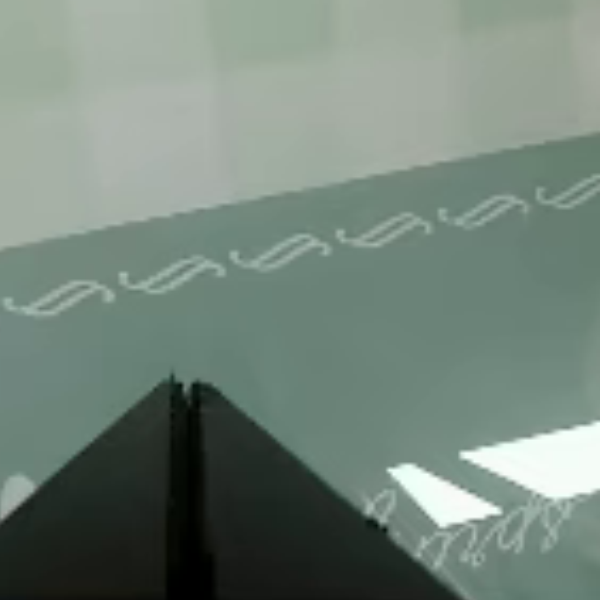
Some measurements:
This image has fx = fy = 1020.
<question>Please tell me the depth of point x=104, y=172 as seen from the camera. (in centimeters) Round it.</question>
<answer>around 30 centimetres</answer>
<question>Please tell me the depth of point x=282, y=151 as seen from the camera. (in centimeters) Round it.</question>
<answer>around 32 centimetres</answer>
<question>Please tell me the depth of point x=219, y=325 as seen from the camera. (in centimeters) Round it.</question>
<answer>around 33 centimetres</answer>
<question>Please tell me the depth of point x=500, y=117 as seen from the camera. (in centimeters) Round it.</question>
<answer>around 34 centimetres</answer>
<question>Please tell me the depth of point x=551, y=108 as seen from the camera. (in centimeters) Round it.</question>
<answer>around 35 centimetres</answer>
<question>Please tell me the depth of point x=563, y=257 as seen from the camera. (in centimeters) Round it.</question>
<answer>around 36 centimetres</answer>
<question>Give the depth of point x=197, y=329 relative to the camera. (in centimeters) Round it.</question>
<answer>around 33 centimetres</answer>
